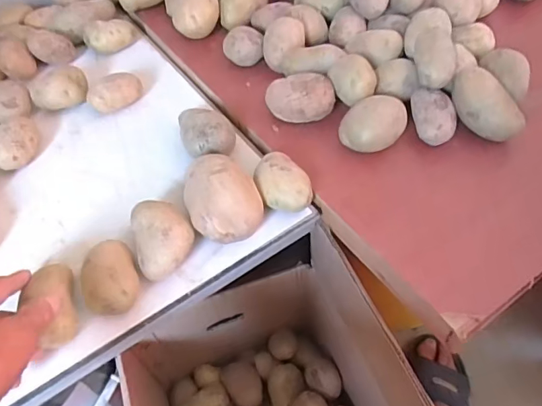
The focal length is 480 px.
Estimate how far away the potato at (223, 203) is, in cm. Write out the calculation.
Edges: (223, 154), (223, 243)
Physical size ≈ 9.1 cm
Apparent size = 243 - 154 = 89 px
Depth = focal length × physical size / apparent size = 480 × 9.1 / 89 = 49.1 cm
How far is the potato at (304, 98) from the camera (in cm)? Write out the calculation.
Edges: (264, 98), (335, 98)
Physical size ≈ 8.3 cm
Apparent size = 335 - 264 = 71 px
Depth = focal length × physical size / apparent size = 480 × 8.3 / 71 = 56.1 cm
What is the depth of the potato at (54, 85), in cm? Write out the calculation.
Edges: (28, 87), (87, 87)
Physical size ≈ 7.8 cm
Apparent size = 87 - 28 = 59 px
Depth = focal length × physical size / apparent size = 480 × 7.8 / 59 = 63.5 cm
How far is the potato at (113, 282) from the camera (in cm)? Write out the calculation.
Edges: (110, 239), (110, 315)
Physical size ≈ 7.2 cm
Apparent size = 315 - 239 = 76 px
Depth = focal length × physical size / apparent size = 480 × 7.2 / 76 = 45.5 cm
